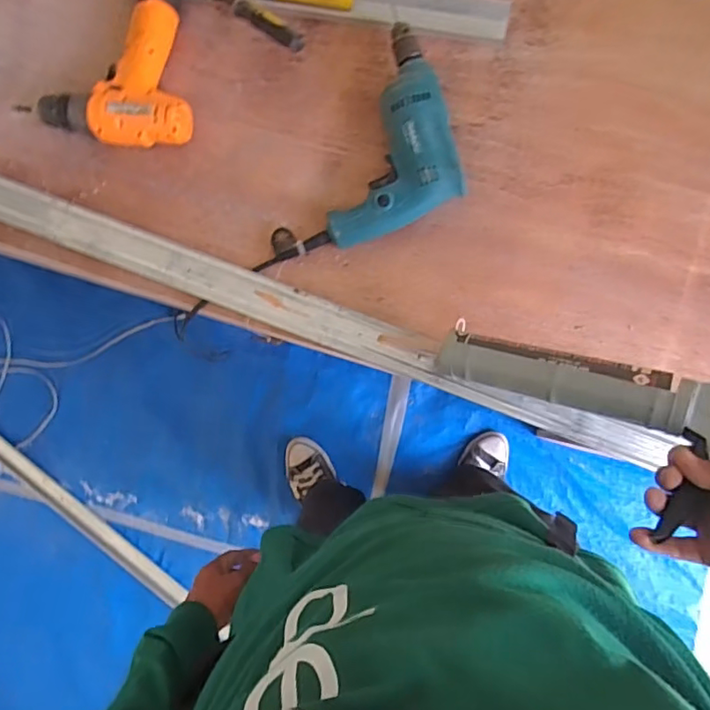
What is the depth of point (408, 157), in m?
0.633
